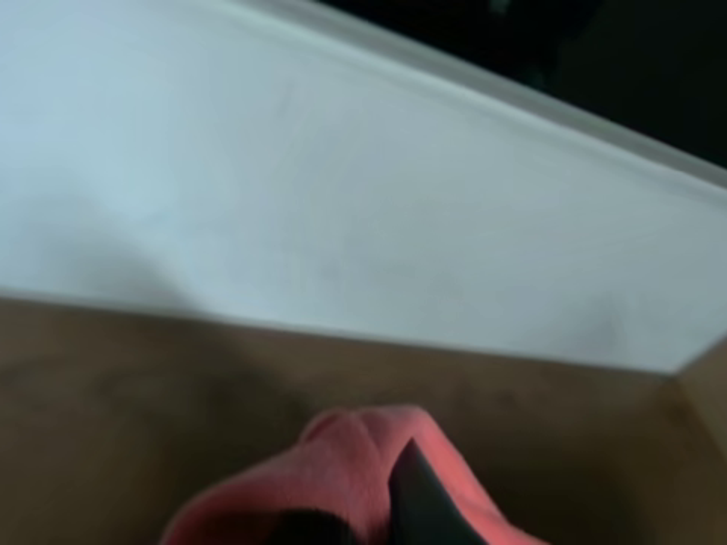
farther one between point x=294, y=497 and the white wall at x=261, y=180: white wall at x=261, y=180
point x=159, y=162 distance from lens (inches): 17.6
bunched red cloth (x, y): x=340, y=477
